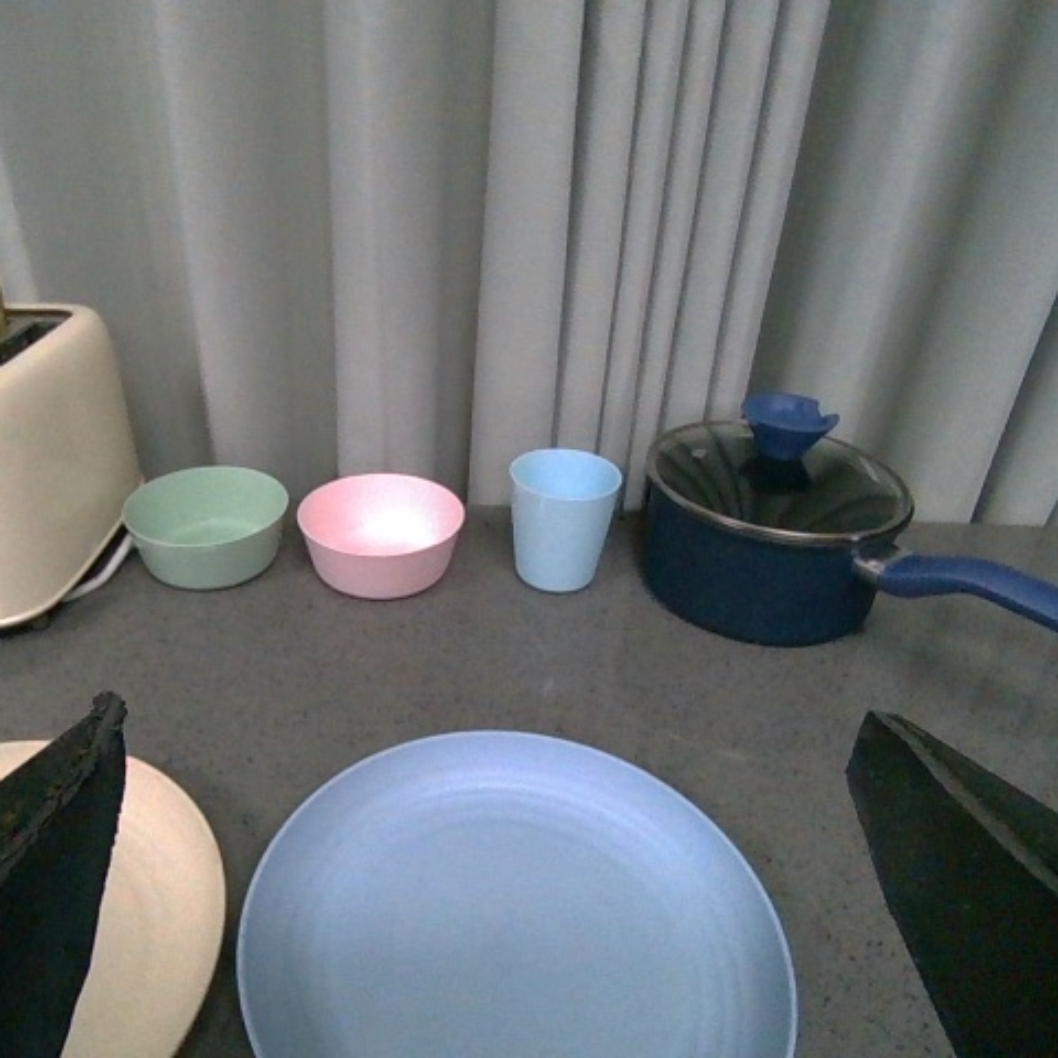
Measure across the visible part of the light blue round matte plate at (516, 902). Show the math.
Actual size ≈ 22.3 cm
Edges: (247, 894), (765, 894)
Size in pixels = 765 − 247 = 518 px
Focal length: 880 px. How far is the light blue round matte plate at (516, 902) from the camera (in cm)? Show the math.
Distance from the camera = focal length × actual size ÷ size in pixels = 880 × 22.3 ÷ 518 = 37.9 cm
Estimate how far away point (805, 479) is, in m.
0.577
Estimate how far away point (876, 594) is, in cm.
56.7
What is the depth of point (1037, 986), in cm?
7.4
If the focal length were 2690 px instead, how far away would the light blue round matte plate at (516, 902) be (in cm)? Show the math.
Distance from the camera = focal length × actual size ÷ size in pixels = 2690 × 22.3 ÷ 518 = 115.8 cm
